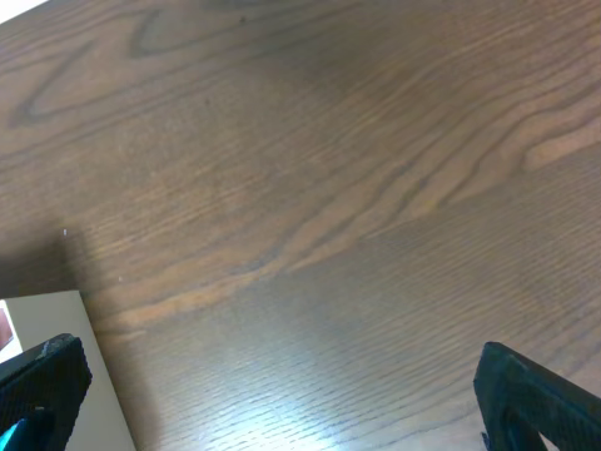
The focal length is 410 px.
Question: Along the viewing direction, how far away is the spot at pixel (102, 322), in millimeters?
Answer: around 365 millimeters

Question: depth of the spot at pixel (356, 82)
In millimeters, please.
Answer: around 372 millimeters

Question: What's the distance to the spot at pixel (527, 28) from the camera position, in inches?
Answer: around 14.5 inches

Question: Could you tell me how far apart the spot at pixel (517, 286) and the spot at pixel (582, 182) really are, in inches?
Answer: around 4.1 inches

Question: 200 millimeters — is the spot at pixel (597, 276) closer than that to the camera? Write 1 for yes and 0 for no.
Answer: 0

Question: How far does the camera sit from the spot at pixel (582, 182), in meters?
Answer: around 0.355 meters

